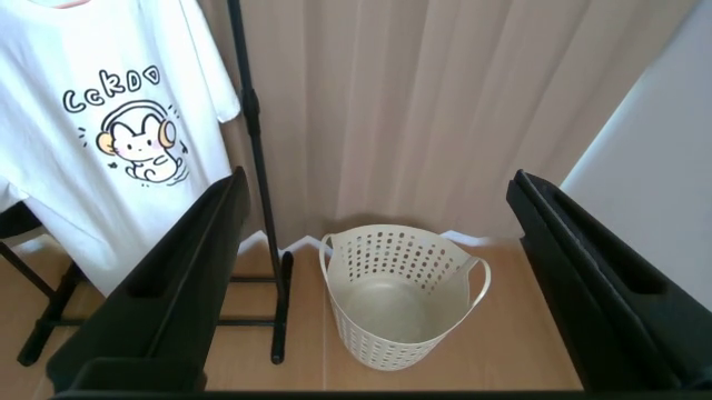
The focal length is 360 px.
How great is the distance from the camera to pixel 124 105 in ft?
2.054

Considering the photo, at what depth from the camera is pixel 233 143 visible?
1041 millimetres

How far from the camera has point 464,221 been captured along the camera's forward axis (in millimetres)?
1377

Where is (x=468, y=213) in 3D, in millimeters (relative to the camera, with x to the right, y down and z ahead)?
(438, 48, 1341)

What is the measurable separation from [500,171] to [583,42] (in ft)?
1.469

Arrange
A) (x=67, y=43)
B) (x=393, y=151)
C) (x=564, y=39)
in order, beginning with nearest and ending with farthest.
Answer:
(x=67, y=43) → (x=564, y=39) → (x=393, y=151)

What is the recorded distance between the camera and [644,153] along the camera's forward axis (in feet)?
2.930

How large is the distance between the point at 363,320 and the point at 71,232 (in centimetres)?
85.6

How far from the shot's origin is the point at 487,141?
42.30 inches

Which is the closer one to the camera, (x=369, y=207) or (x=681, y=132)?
(x=681, y=132)

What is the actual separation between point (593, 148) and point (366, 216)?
76.1 centimetres

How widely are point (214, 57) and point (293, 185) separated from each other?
54.6cm

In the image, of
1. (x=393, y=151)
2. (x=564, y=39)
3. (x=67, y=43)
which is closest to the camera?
(x=67, y=43)

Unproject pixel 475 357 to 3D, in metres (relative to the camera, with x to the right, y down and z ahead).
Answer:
(0.415, 0.527, 1.194)

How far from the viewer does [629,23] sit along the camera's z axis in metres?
0.804

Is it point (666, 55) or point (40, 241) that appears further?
point (40, 241)

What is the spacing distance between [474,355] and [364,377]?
385 millimetres

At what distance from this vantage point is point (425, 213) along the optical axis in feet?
4.394

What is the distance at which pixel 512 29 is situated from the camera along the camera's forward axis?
792 millimetres

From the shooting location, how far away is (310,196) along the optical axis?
128.0 cm

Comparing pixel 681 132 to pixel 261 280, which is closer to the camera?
pixel 681 132

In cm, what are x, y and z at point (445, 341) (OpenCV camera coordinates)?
(32.0, 48.5, 122.3)

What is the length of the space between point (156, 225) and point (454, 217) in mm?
1003
